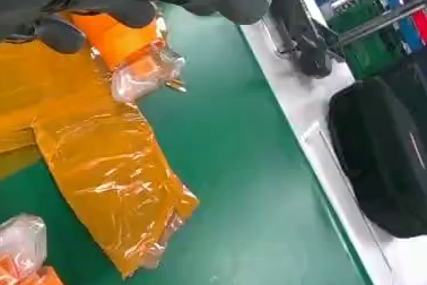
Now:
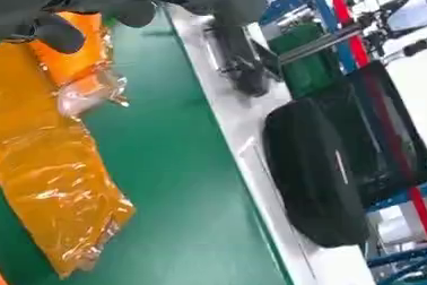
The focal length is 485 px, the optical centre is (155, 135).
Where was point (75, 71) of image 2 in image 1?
[128, 54]
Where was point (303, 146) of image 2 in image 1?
[373, 128]
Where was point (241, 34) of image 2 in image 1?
[301, 13]
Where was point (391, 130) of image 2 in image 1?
out of view
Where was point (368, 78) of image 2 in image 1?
out of view
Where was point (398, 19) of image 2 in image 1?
out of view
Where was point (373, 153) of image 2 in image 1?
out of view
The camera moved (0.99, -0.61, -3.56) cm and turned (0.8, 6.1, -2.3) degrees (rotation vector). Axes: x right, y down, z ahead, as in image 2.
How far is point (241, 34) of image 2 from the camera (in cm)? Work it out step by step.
In image 1: (301, 13)
Lens distortion: small
With the camera's turn undone = (301, 13) rotated by (-0.8, -6.1, 2.3) degrees = (250, 28)
Disparity in x = 250 - 241 = 9 px, too small to triangulate
Estimated depth ≈ 83.8 cm
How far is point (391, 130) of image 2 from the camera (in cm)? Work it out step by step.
In image 1: out of view, so can't triangulate
Estimated depth ≈ 151.9 cm
